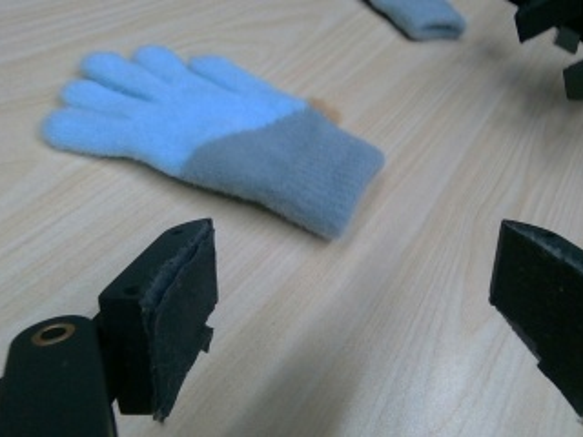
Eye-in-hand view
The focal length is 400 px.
What is the distance between the camera and pixel [394, 232]? Measure in mm.

169

What is the distance between the camera and pixel [529, 137]? Measure in mm.

237

What is the distance between the camera and pixel [569, 352]? Measure in mm.

71

